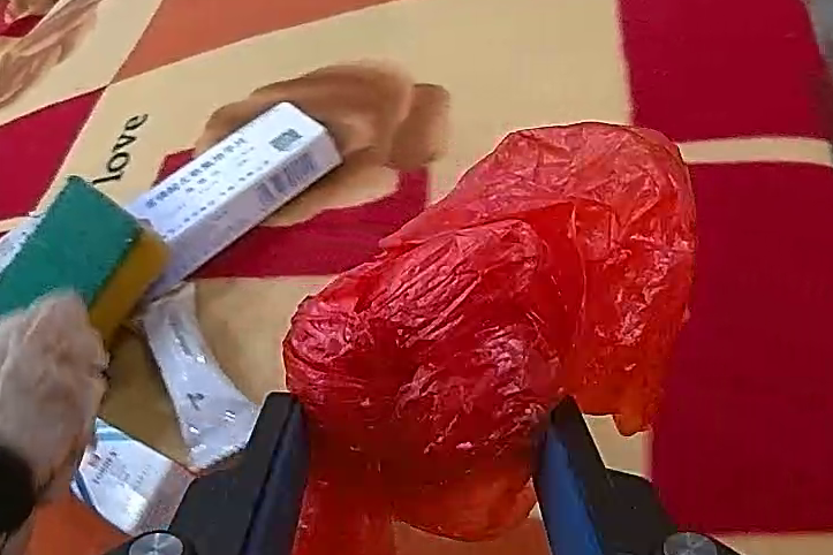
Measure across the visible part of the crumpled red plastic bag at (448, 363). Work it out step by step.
Real size ≈ 4.3 cm
Endpoints: (365, 262), (531, 465)
Apparent size = √((531 − 365)² + (465 − 262)²) = 262 px
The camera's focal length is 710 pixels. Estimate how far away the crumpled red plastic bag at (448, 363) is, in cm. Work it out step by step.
Distance = focal length × real size ÷ apparent size = 710 × 4.3 ÷ 262 = 11.7 cm
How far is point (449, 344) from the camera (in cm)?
10.7
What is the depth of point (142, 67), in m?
0.458
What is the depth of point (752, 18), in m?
0.276
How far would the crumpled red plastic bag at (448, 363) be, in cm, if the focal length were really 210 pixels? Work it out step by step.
Distance = focal length × real size ÷ apparent size = 210 × 4.3 ÷ 262 = 3.4 cm
